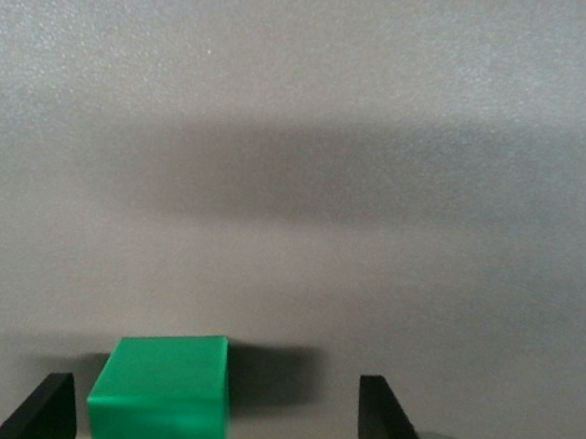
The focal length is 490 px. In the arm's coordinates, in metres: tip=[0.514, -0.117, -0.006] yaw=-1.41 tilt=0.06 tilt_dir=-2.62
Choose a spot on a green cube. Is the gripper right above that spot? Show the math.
Green cube: at (160, 393)
Spot straight below the gripper: (217, 406)
Gap right in the image: about -0.013 m
Gap up in the image: about 0.023 m
Image right, in the arm's axes = (cos(yaw), sin(yaw)) = (cos(-1.41), sin(-1.41)) = (0.160, -0.987)
Image up, in the arm's axes = (-sin(yaw), cos(yaw)) = (0.987, 0.160)
Move = gap right * image right + gap up * image up = -0.013 * (0.160, -0.987) + 0.023 * (0.987, 0.160) = (0.021, 0.017) m
Goal = tip + move = (0.514, -0.117) + (0.021, 0.017) = (0.535, -0.100) m
Distance to move = sqrt(0.021^2 + 0.017^2) = 0.027 m
Lined up (within 0.02 m)? 0.027 >= 0.02, so no
